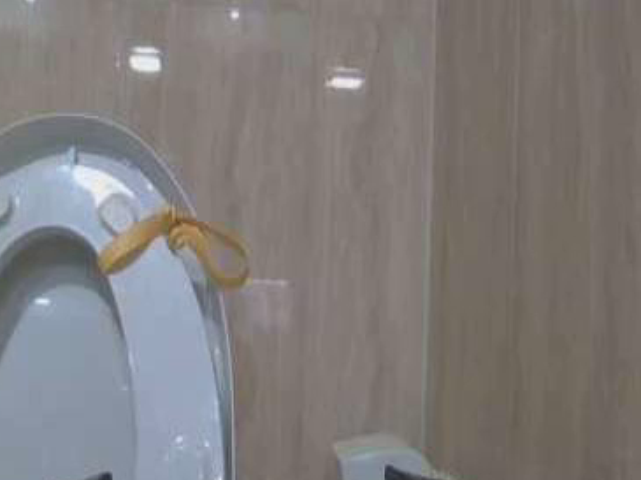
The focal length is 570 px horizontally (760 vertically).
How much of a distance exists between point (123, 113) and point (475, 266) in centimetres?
43.8

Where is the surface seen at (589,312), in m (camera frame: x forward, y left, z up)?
(0.417, -0.180, -0.038)

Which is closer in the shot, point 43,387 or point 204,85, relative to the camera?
point 43,387

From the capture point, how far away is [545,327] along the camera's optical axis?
0.47m

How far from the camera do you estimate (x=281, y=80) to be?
0.73m

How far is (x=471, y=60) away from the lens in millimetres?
666

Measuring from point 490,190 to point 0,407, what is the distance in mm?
513

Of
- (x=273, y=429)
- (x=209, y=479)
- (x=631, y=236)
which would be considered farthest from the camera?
(x=273, y=429)

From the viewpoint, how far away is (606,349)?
15.53 inches

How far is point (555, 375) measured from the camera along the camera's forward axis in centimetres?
45.0

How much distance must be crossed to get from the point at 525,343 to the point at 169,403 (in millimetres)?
306

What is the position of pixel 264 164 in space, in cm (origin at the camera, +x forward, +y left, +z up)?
(70.9, 7.3, 6.9)

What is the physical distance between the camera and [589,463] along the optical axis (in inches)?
15.77

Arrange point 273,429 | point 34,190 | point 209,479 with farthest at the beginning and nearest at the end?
point 273,429
point 34,190
point 209,479

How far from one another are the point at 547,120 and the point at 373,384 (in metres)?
0.29

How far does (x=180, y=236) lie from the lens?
536 millimetres

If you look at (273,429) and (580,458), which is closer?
(580,458)

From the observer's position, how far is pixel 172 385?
493mm

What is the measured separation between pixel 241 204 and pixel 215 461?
0.937 feet

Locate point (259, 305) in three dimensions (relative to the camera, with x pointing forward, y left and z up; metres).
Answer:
(0.677, 0.076, -0.059)

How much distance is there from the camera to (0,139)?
0.56 meters

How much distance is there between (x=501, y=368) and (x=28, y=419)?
454mm

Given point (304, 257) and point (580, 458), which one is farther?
point (304, 257)
